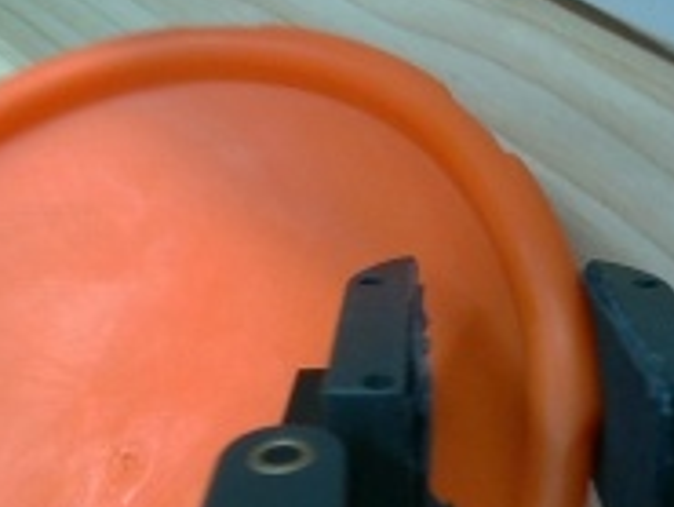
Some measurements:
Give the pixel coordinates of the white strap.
White strap not visible

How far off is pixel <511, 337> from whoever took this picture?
About 0.097 m

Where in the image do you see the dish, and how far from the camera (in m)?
<118, 381>, 0.119 m

